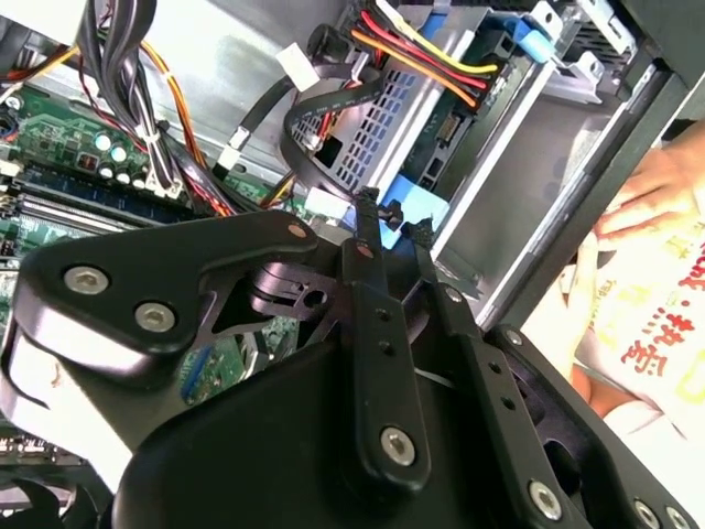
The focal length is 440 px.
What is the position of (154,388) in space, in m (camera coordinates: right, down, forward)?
(-0.031, 0.020, 0.069)

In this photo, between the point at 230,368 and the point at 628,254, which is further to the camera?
the point at 628,254

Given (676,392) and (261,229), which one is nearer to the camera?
(261,229)

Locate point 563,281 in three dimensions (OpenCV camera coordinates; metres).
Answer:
(0.216, 0.019, 0.441)

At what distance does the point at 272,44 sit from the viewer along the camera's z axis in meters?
0.27

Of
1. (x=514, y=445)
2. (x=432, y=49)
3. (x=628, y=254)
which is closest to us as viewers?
(x=514, y=445)

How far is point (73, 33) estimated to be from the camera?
0.11 meters

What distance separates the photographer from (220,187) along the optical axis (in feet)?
0.76

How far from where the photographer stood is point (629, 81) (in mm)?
182

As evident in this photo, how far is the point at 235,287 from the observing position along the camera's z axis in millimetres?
103

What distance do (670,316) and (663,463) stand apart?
0.19 m

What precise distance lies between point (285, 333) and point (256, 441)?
30.7cm

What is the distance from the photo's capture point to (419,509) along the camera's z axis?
6.3 centimetres

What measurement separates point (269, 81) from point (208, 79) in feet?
0.12

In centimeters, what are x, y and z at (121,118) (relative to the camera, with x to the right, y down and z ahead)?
(-10.4, -6.5, 19.6)

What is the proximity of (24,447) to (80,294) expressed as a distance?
0.32 metres

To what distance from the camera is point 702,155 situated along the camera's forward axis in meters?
0.49

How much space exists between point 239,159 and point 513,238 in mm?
182

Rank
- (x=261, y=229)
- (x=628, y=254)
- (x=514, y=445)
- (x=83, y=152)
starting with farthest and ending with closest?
(x=628, y=254), (x=83, y=152), (x=261, y=229), (x=514, y=445)

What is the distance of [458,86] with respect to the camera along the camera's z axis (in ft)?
0.55

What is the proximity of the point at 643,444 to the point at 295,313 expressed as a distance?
65.8 cm

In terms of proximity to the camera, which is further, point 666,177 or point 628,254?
point 628,254

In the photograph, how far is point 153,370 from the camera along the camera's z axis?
0.07 metres
